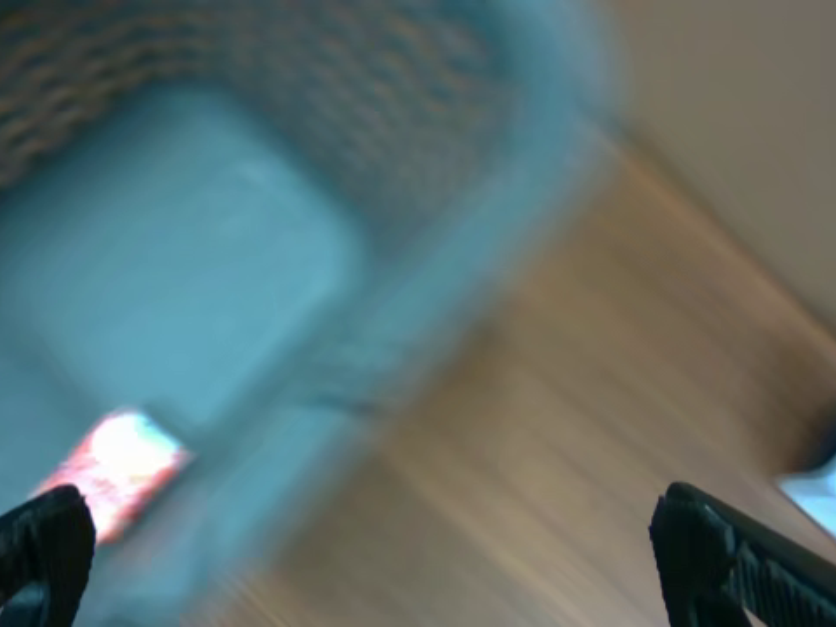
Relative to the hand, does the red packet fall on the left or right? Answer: Left.
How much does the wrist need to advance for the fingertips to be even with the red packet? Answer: 23cm.
